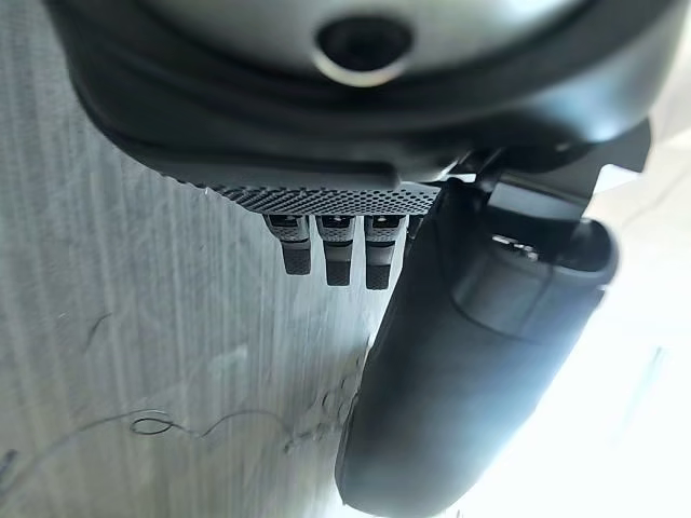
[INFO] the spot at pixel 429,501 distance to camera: 3.0 inches.
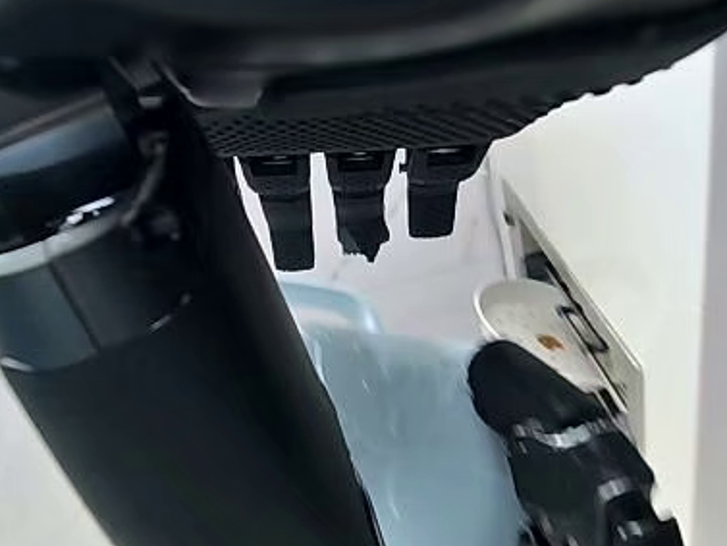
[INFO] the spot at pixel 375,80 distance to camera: 2.4 inches.
